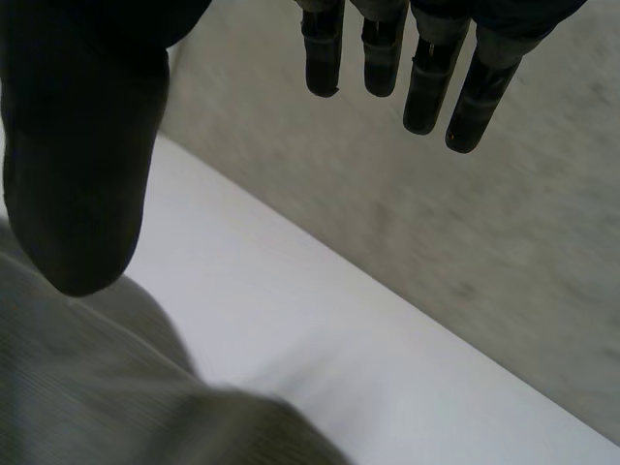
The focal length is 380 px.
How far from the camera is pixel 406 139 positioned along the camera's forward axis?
2.056ft

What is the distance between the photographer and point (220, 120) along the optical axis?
82.4 centimetres

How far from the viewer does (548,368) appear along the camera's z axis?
555 mm

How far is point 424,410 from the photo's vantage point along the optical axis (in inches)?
17.31

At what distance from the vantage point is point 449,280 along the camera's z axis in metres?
0.614

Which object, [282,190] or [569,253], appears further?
[282,190]

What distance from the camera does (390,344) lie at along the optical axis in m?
0.520

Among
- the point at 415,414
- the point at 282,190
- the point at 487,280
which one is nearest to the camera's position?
the point at 415,414

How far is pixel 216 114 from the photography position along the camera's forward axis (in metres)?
0.827

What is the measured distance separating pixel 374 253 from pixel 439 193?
152mm

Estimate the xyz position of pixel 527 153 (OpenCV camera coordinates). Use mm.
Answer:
(315, -108, 541)

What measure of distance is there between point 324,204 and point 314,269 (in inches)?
5.95

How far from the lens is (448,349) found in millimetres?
568

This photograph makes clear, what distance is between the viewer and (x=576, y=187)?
51.6 cm

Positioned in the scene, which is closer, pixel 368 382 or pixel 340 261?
pixel 368 382

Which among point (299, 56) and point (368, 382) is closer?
point (368, 382)

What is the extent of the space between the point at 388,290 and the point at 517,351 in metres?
0.212

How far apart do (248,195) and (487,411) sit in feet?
1.807

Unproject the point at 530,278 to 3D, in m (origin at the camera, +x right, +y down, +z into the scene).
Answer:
(0.328, 0.072, 0.556)

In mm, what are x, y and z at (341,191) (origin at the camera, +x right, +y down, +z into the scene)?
(63, -69, 696)

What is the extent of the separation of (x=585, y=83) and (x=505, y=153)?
0.126 metres

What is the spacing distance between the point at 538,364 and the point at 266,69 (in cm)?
69.4

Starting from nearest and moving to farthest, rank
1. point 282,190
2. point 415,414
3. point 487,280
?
point 415,414 → point 487,280 → point 282,190
